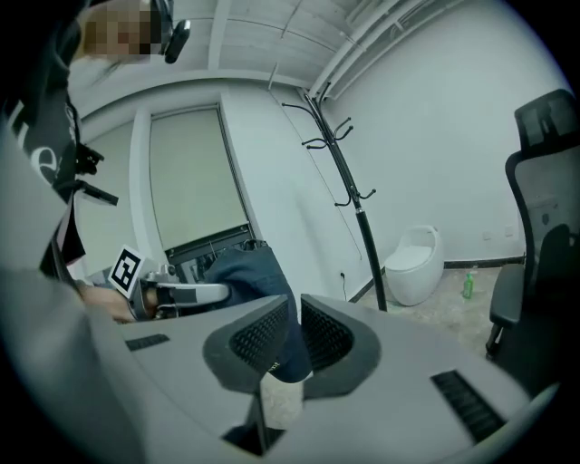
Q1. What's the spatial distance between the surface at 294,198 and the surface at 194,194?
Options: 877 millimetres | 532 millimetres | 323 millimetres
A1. 877 millimetres

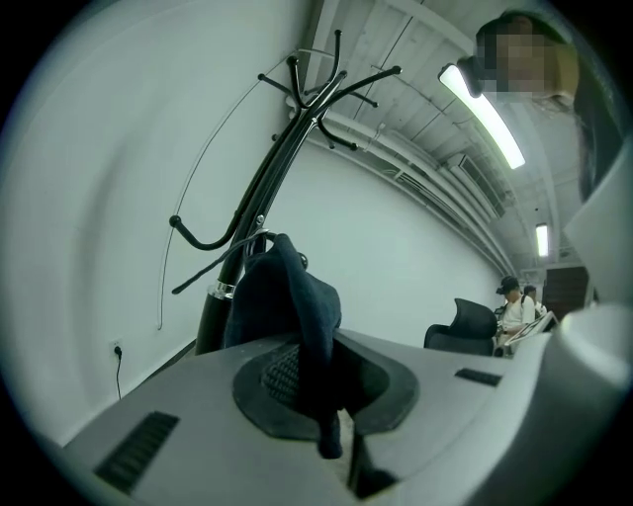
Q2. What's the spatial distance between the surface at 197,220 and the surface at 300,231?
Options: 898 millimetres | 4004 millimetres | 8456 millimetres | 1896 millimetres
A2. 898 millimetres

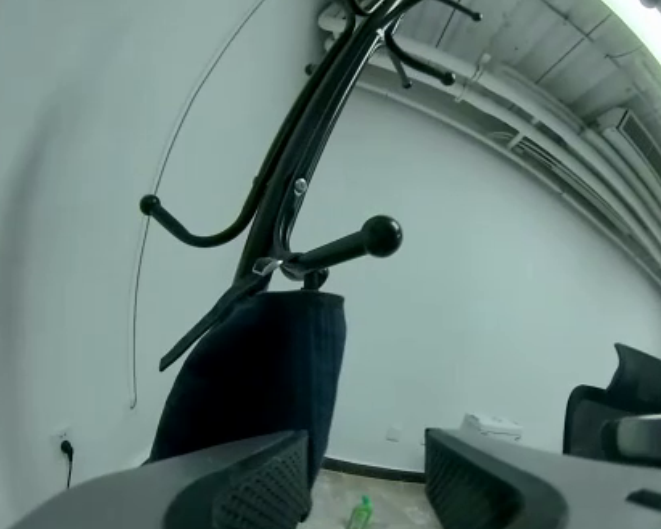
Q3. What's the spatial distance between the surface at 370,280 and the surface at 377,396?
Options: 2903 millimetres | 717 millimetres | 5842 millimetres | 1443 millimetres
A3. 717 millimetres

